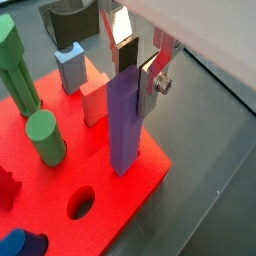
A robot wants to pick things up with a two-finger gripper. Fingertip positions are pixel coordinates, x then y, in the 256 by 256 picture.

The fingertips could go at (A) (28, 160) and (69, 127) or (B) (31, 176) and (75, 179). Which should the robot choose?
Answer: A

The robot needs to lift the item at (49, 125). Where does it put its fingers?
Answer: [[28, 158], [68, 128]]

